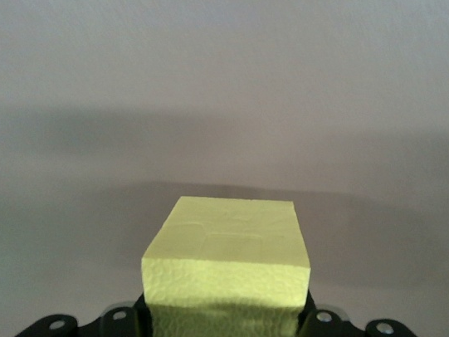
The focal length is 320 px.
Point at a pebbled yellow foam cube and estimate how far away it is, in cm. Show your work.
Pixel: (225, 266)
Opposite edges: (143, 283), (308, 283)
Apparent span = 308 - 143 = 165 px
Actual span ≈ 6.0 cm
Distance from the camera = focal length × actual span / apparent span = 320 × 6.0 / 165 = 11.6 cm
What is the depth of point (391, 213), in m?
0.226
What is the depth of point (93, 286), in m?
0.265
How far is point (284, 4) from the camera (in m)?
0.186
